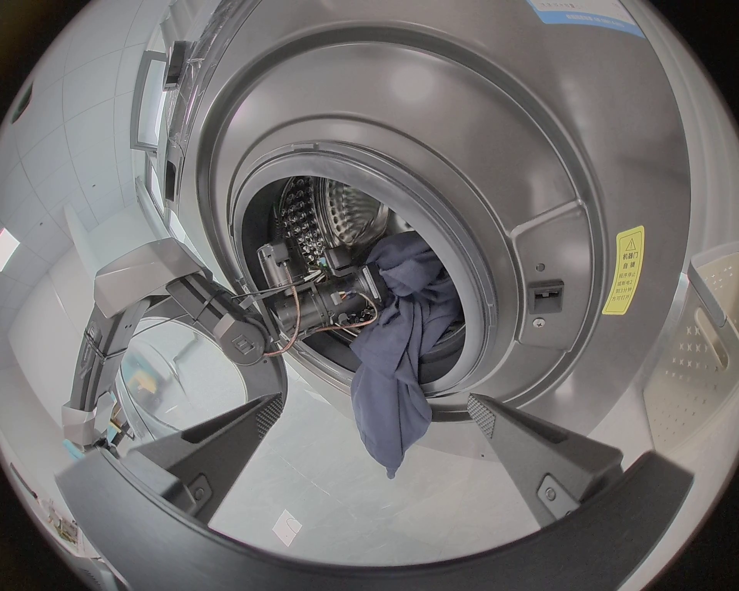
Operator: camera to point (489, 240) distance pls
Measure in cm. Return JSON.
Robot: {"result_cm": 9.8}
Operator: camera to point (276, 145) distance pls
Measure in cm. Return JSON.
Robot: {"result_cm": 11.8}
Operator: camera to point (298, 460) distance pls
Measure in cm. Return JSON.
Robot: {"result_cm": 53.1}
